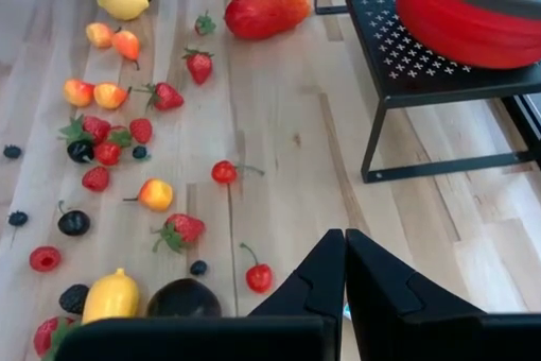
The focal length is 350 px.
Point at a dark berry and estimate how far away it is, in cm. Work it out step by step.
Pixel: (72, 297)
Opposite edges: (69, 312), (76, 285)
Apparent size = sqrt((76 - 69)^2 + (312 - 285)^2) = 28 px
Actual size: about 2.3 cm
Depth = focal length * actual size / apparent size = 350 * 2.3 / 28 = 28.7 cm
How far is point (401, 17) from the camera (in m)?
0.283
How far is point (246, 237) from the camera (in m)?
0.345
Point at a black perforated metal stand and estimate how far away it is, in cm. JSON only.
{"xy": [419, 79], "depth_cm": 27.3}
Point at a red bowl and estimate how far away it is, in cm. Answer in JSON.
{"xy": [487, 38], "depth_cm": 23.4}
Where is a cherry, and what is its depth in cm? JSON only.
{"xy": [259, 274], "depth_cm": 30.9}
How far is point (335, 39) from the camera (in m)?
0.494
